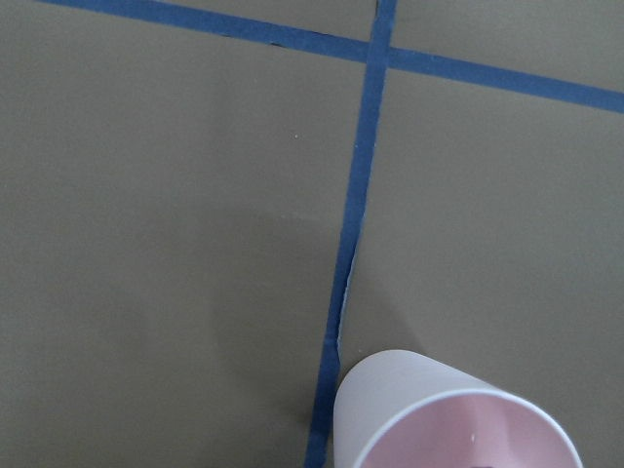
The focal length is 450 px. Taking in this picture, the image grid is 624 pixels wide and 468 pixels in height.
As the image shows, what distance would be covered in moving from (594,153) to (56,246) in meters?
0.25

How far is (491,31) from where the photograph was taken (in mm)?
213

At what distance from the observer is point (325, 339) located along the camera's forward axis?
0.21m

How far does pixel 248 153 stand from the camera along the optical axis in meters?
0.20

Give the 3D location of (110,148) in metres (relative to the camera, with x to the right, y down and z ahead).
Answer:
(-0.088, -0.039, 0.198)

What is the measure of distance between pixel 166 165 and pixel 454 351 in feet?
0.52

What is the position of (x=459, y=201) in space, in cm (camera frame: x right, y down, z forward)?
(6.9, -1.7, 21.3)

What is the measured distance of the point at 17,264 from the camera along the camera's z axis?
0.642 ft

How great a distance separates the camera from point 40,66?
19.5cm

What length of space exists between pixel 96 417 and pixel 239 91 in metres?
0.16

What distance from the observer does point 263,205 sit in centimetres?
20.5

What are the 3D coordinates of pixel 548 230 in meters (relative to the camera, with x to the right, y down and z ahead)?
(0.113, -0.003, 0.217)

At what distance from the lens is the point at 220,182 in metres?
0.20

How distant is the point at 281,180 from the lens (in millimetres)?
206

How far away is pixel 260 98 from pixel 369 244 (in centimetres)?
8.2

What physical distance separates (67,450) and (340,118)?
19.2 cm

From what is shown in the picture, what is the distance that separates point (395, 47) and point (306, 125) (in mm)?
55

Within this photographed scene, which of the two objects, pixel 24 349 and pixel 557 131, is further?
pixel 557 131

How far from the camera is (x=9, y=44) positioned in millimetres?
194

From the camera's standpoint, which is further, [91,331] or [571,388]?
[571,388]
